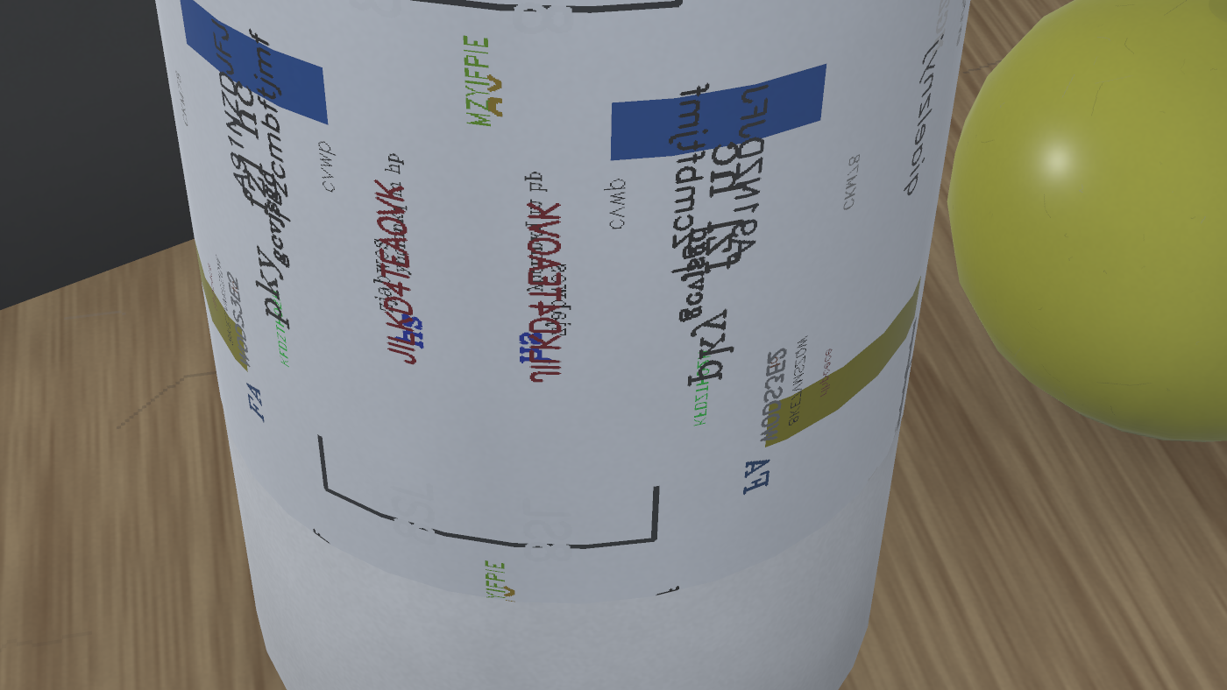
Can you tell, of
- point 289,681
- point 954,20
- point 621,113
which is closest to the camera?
point 621,113

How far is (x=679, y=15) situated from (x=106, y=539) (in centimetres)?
14.5

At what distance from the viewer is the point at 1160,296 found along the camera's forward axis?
245mm

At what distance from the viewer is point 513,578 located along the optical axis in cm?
20.1

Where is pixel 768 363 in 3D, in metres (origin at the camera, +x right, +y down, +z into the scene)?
(0.016, 0.002, 0.188)

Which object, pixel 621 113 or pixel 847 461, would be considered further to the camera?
pixel 847 461

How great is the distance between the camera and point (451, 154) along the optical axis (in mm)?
165

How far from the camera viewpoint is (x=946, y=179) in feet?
1.104

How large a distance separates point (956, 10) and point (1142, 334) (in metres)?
0.082

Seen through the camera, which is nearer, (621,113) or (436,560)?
(621,113)

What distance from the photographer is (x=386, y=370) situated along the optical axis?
18.6 centimetres

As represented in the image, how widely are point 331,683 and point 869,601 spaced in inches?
2.88

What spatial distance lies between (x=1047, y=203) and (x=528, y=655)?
0.098 m

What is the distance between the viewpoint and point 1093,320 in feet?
0.825

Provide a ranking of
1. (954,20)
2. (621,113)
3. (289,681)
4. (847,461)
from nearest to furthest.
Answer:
(621,113)
(954,20)
(847,461)
(289,681)

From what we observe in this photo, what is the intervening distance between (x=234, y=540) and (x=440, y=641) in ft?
0.210

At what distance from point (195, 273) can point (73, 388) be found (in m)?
0.033

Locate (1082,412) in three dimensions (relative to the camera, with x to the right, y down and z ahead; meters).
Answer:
(0.070, 0.010, 0.272)

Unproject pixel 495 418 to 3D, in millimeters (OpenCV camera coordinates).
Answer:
(-12, 7, 186)

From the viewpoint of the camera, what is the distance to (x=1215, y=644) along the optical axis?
0.252 meters

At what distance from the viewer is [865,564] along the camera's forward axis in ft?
0.765

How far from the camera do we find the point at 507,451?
188 mm
